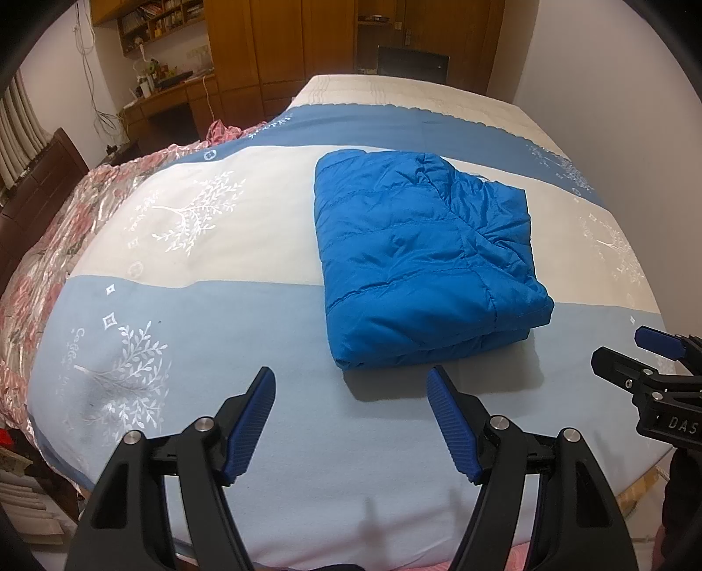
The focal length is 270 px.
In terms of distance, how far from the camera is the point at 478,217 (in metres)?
0.253

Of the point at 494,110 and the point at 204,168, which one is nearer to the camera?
the point at 204,168

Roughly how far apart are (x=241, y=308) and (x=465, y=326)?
24.4 centimetres

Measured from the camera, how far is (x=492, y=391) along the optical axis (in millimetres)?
257

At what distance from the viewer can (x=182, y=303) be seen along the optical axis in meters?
0.309

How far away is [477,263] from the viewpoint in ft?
0.750

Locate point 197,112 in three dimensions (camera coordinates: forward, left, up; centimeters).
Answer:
(162.8, 130.7, 161.5)

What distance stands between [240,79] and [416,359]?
7.629 feet

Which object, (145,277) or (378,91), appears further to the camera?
(378,91)

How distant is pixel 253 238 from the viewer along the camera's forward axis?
36.1 centimetres

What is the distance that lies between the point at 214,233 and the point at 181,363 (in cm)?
20.5

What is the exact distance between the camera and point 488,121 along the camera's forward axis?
0.669 meters

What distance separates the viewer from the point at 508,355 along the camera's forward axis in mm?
278

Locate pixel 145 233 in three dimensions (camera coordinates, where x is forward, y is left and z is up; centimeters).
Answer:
(38.3, 37.7, 12.4)

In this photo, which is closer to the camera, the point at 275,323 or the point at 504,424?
the point at 504,424

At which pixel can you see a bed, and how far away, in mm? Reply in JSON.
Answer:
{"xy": [219, 307], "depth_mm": 305}

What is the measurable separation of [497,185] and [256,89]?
217.4cm

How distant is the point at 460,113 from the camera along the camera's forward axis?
26.29 inches
